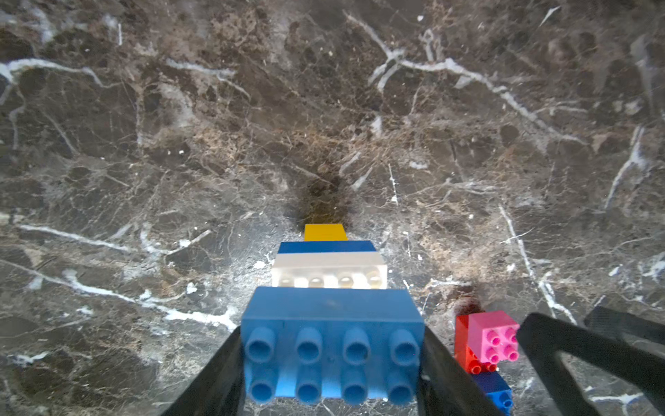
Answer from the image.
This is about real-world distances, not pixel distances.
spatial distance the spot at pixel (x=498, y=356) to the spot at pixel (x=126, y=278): 32.1 centimeters.
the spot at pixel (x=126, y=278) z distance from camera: 19.9 centimeters.
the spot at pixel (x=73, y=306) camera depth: 20.1 centimeters.
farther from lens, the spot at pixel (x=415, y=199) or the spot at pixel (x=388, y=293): The spot at pixel (x=415, y=199).
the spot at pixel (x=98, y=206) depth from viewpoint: 18.4 centimeters.
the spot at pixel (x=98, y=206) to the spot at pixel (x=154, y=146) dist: 6.5 centimeters.
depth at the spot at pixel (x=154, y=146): 17.7 centimeters.
